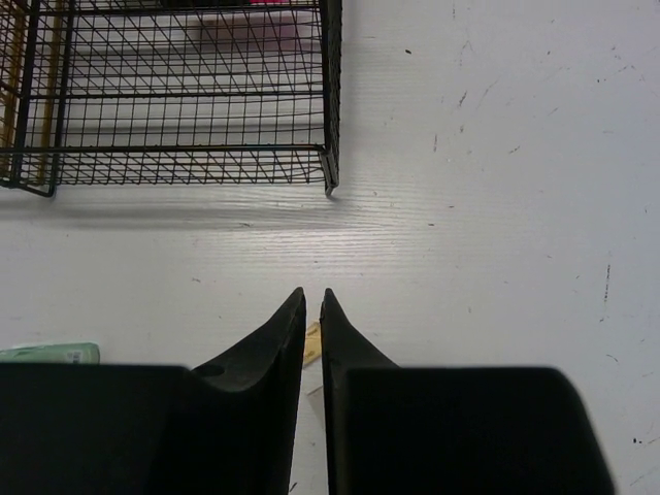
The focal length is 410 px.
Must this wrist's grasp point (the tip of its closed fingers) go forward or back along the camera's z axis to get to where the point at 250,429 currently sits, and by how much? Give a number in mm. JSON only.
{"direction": "back", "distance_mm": 99}

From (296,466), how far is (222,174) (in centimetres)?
29.4

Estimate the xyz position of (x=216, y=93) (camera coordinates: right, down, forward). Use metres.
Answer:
(-0.099, -0.139, 0.348)

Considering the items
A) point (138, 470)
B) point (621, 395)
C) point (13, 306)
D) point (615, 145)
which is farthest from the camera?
point (13, 306)

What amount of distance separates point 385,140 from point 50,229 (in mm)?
300

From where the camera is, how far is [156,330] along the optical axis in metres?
0.33

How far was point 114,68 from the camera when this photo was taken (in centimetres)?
36.1

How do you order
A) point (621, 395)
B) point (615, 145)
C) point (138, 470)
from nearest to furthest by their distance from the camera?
point (138, 470) → point (621, 395) → point (615, 145)

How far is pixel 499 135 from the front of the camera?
13.02 inches

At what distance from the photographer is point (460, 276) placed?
1.049 ft

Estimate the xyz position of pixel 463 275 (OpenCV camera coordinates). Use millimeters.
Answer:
(106, 18, 320)

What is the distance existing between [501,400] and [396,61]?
1.187ft

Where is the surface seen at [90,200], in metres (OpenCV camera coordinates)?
(-0.210, -0.046, 0.350)

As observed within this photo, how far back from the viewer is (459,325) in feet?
1.03

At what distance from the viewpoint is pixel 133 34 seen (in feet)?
1.19

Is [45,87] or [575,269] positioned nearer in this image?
[575,269]

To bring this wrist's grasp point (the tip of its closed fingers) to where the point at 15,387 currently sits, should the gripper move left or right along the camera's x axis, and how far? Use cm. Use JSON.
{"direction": "left", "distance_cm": 1.9}

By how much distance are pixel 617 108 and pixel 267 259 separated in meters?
0.31

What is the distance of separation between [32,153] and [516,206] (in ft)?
1.11

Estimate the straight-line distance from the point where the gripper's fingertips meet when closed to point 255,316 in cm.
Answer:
19.0

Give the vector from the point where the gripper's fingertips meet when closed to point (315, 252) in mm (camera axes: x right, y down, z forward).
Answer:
(-6, -18, 181)

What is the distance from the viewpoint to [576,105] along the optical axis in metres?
0.33

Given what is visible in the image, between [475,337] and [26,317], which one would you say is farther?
[26,317]

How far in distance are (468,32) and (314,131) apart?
15.8 cm

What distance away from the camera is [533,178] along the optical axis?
32.4 cm

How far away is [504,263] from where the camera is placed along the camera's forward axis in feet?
1.04
